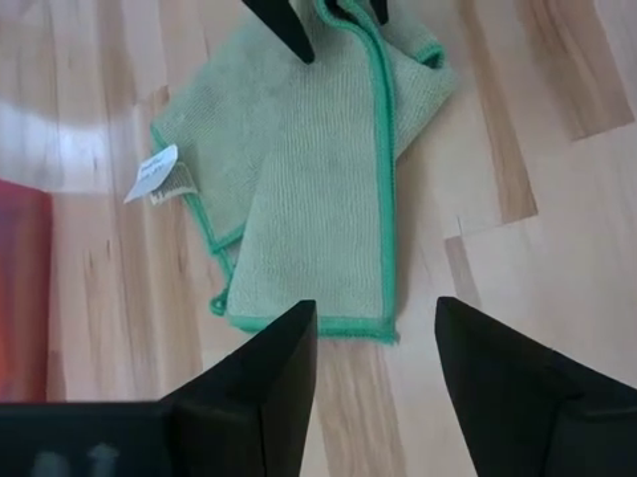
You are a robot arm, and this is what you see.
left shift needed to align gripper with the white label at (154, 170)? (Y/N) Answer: Y.
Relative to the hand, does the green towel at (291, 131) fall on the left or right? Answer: Left.
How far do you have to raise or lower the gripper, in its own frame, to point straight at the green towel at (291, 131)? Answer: Up by 3.3 centimeters.
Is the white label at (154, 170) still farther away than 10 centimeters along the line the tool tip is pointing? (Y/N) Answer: Y.
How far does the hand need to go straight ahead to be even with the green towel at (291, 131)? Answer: Approximately 13.9 centimeters.
